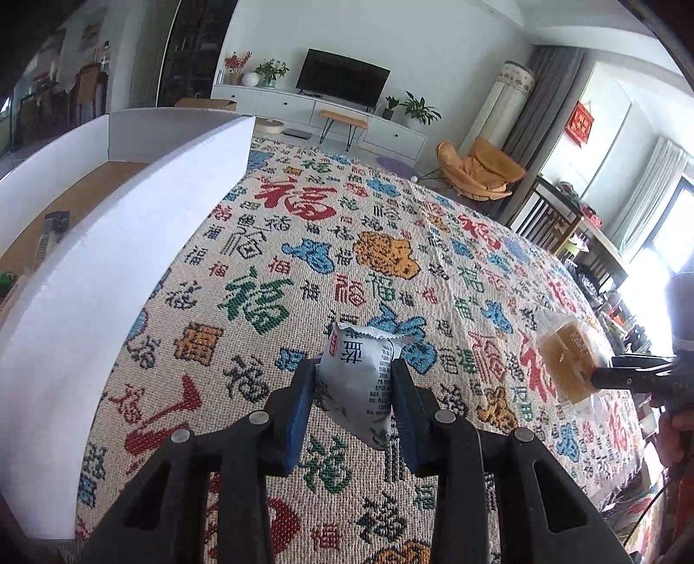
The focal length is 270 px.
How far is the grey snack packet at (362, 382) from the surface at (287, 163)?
roughly 45.7cm

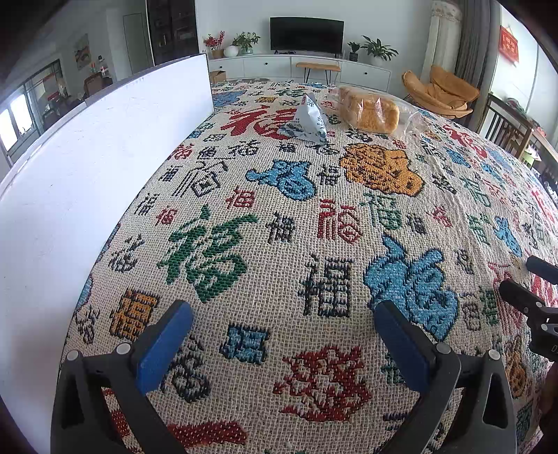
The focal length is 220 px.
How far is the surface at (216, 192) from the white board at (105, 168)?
roughly 9.9cm

